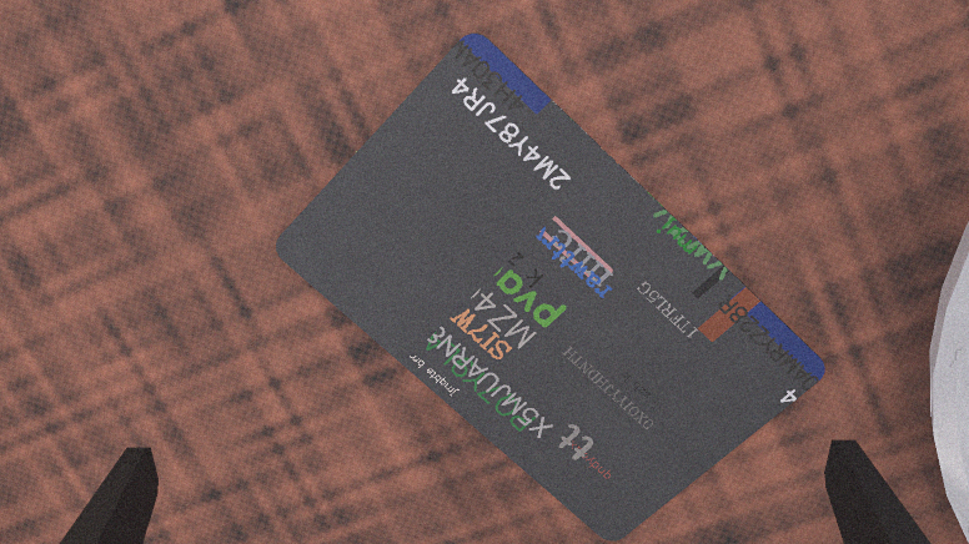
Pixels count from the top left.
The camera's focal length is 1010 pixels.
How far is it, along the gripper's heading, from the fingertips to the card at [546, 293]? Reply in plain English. The axial distance from the jaws to the card at [546, 293] is 5.5 centimeters.
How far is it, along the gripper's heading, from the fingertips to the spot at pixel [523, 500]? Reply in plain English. The axial distance from the jaws to the spot at pixel [523, 500] is 4.7 centimeters.
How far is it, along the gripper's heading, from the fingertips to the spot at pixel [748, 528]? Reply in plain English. The axial distance from the jaws to the spot at pixel [748, 528] is 4.2 centimeters.
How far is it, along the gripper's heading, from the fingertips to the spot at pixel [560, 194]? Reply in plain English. The axial distance from the jaws to the spot at pixel [560, 194] is 5.9 centimeters.
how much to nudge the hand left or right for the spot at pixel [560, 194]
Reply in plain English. The lateral offset of the spot at pixel [560, 194] from the gripper fingertips is 1.2 centimeters right.
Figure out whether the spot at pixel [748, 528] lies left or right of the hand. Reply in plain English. To grasp the spot at pixel [748, 528], the jaws have to slide right.
